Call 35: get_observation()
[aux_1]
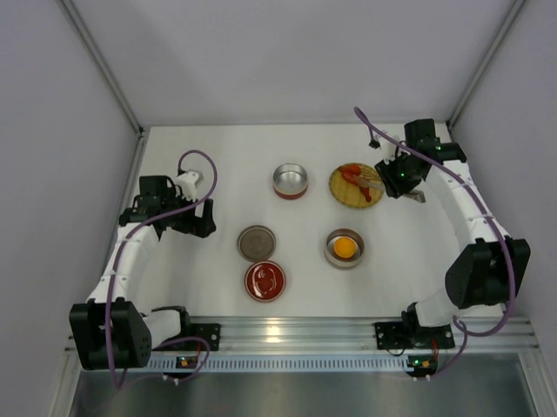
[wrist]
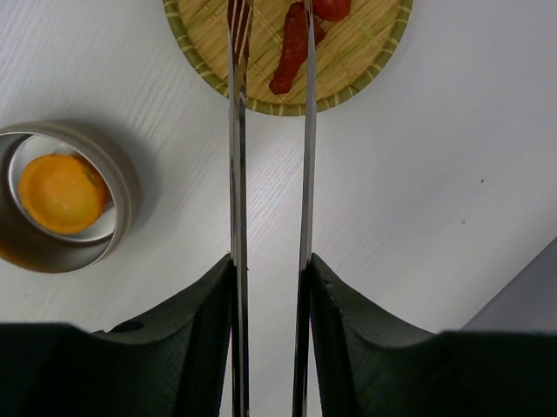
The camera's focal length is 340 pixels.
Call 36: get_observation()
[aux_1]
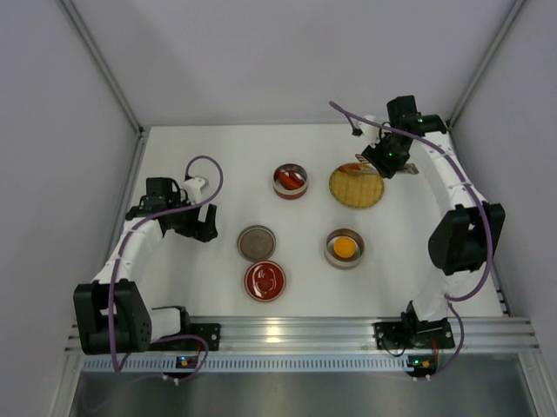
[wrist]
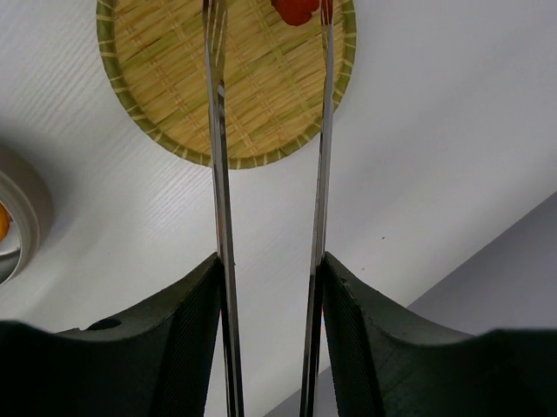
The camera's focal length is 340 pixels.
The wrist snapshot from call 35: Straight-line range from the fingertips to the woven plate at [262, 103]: 151 mm.
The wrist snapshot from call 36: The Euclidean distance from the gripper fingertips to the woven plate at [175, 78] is 167 mm.
